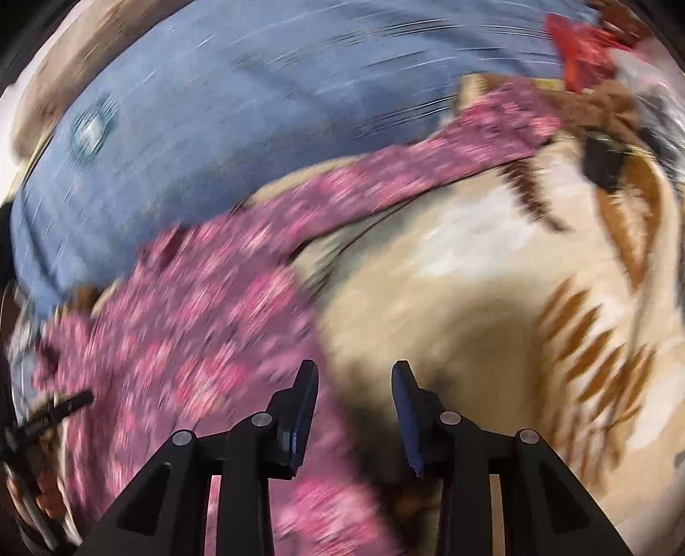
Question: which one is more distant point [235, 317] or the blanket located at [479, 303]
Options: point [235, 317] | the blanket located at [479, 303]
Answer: point [235, 317]

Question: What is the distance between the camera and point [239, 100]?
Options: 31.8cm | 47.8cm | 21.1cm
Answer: 31.8cm

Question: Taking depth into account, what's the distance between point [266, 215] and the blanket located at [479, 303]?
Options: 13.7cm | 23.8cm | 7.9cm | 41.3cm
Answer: 23.8cm

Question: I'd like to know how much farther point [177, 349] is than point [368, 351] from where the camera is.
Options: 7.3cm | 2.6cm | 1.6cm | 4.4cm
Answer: 4.4cm

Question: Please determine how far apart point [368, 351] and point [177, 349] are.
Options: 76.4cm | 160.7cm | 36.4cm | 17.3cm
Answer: 17.3cm

